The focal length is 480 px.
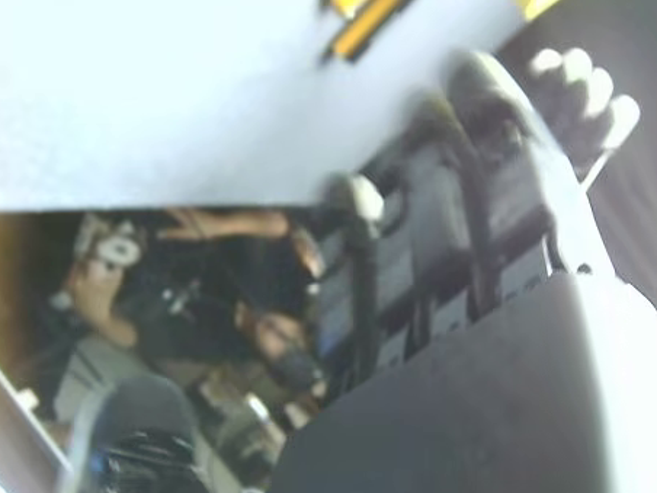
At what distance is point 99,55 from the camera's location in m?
0.271

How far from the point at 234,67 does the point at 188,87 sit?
0.036 m

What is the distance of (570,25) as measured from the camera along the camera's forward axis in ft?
2.153

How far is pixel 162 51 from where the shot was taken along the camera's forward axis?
0.970 ft

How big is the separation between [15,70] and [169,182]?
7.56 inches

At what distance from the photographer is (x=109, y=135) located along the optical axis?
332 mm

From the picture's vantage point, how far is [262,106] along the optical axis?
420 mm

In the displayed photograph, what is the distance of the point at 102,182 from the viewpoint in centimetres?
37.3

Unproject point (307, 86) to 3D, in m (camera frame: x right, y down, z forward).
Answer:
(-0.017, -0.139, 0.437)

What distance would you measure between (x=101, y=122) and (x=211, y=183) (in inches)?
6.97

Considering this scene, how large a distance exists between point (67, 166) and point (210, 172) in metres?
0.146

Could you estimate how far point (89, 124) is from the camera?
1.019ft

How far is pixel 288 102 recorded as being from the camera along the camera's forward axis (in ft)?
1.448

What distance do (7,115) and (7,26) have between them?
0.056 m

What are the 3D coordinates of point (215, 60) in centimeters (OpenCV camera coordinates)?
(-7.1, -11.9, 33.1)

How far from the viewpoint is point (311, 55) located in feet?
1.299

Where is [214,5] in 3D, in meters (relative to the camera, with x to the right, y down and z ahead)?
(-0.062, -0.134, 0.287)

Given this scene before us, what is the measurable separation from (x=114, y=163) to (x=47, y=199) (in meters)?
0.049
